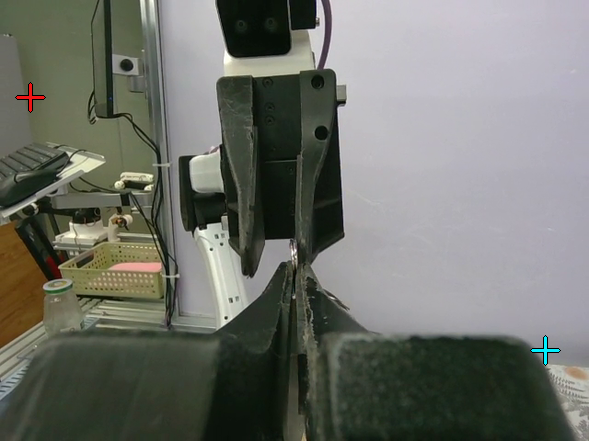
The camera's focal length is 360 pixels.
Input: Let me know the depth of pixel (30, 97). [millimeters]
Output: 2279
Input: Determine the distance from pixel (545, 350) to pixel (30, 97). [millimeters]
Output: 2927
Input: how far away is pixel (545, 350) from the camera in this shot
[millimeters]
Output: 809
